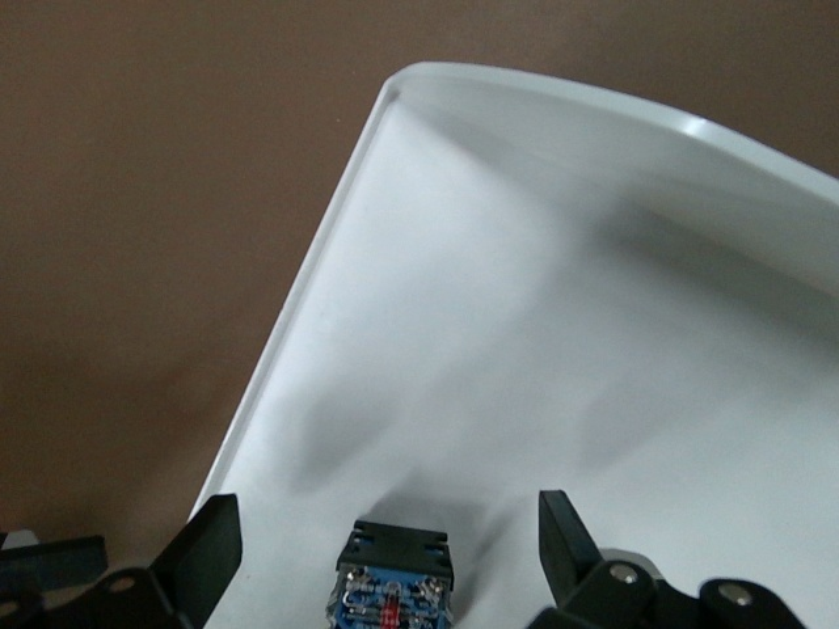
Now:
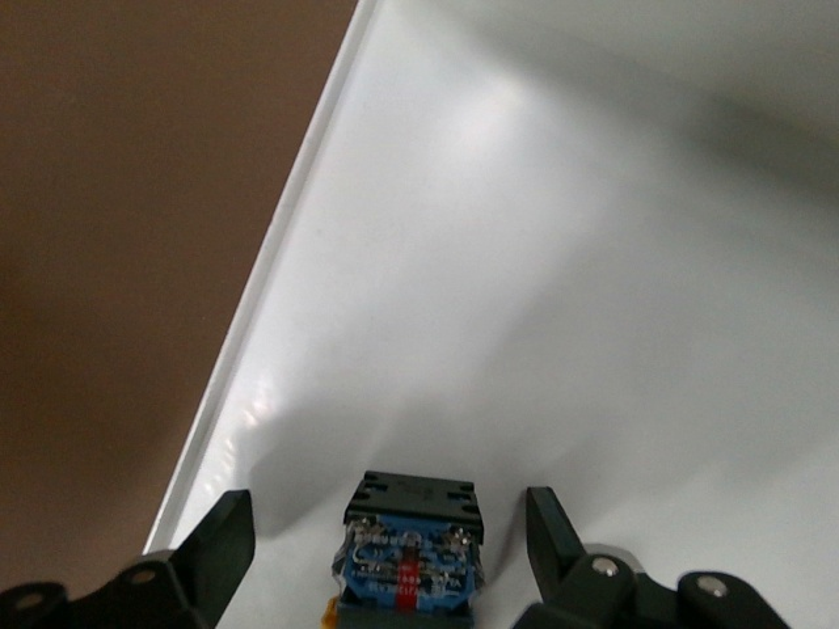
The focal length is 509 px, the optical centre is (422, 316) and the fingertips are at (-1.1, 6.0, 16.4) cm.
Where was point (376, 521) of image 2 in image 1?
[364, 572]
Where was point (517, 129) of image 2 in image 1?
[481, 224]
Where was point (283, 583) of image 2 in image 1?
[280, 617]
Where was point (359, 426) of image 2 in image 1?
[350, 483]
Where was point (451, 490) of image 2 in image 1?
[428, 542]
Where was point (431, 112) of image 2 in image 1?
[415, 209]
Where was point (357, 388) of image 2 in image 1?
[348, 450]
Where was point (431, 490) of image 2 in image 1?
[411, 543]
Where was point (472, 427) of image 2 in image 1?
[447, 488]
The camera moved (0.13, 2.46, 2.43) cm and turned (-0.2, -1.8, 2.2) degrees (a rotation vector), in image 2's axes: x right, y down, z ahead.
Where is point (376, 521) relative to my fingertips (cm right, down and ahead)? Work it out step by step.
Match in image 1: (364, 572)
Lens distortion: small
With the camera's turn undone = (364, 572) rotated by (0.2, 1.8, -2.2) degrees = (390, 571)
Disparity in y = 571 - 521 = 50 px
Pixels from centre = 571 - 316 = 255 px
Depth = (focal length * move down - pixels from centre * move ahead) / disparity = (509 * 2.46 - 255 * 2.43) / 50 = (1252.14 - 619.65) / 50 = 632.49 / 50 = 12.6 cm
Right of the camera = (x - centre x) * depth / focal length = (376 - 422) * 12.6 / 509 = -1.1 cm
Down from the camera = (y - centre y) * depth / focal length = (521 - 316) * 12.6 / 509 = 5.1 cm
Offset = (right, down, depth) - fingertips = (-1.1, 5.1, 12.6) - (-1.1, 6.0, 16.4) = (0.0, -0.9, -3.8) cm
If I closed now, would that point be between the fingertips? maybe
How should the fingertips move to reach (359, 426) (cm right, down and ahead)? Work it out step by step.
Match in image 1: (350, 483)
Lens distortion: small
With the camera's turn undone = (350, 483) rotated by (0.2, 1.8, -2.2) degrees = (373, 483)
Disparity in y = 483 - 426 = 57 px
Pixels from centre = 483 - 316 = 167 px
Depth = (focal length * move down - pixels from centre * move ahead) / disparity = (509 * 2.46 - 167 * 2.43) / 57 = (1252.14 - 405.81) / 57 = 846.33 / 57 = 14.8 cm
Right of the camera = (x - centre x) * depth / focal length = (359 - 422) * 14.8 / 509 = -1.8 cm
Down from the camera = (y - centre y) * depth / focal length = (426 - 316) * 14.8 / 509 = 3.2 cm
Offset = (right, down, depth) - fingertips = (-1.8, 3.2, 14.8) - (-1.1, 6.0, 16.4) = (-0.7, -2.8, -1.6) cm
If I closed now, would that point be between the fingertips? no
